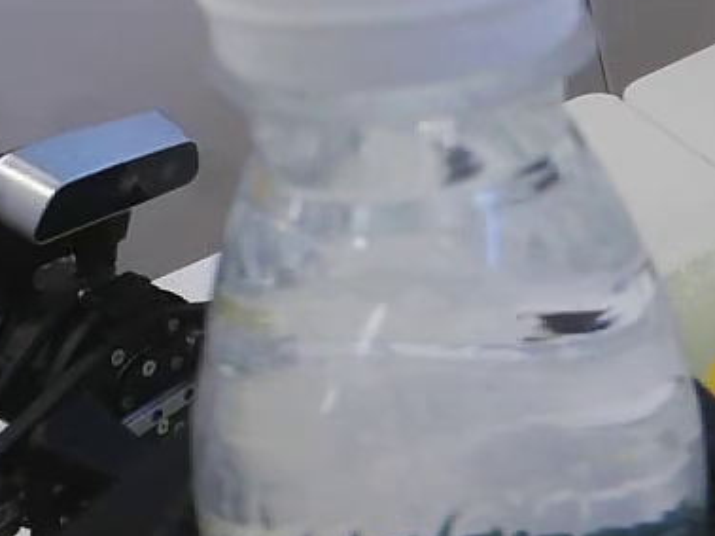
Which is farther out, the point at (48, 12) or the point at (655, 91)?

The point at (48, 12), I'd say.

How much distance separates the camera from the point at (640, 425)?

3.1 inches, roughly.

Is the point at (589, 124) more in the foreground than the point at (207, 99)?

Yes.

How far away does the point at (670, 38) sit from the point where this was shot?

Its depth is about 57.0 inches.

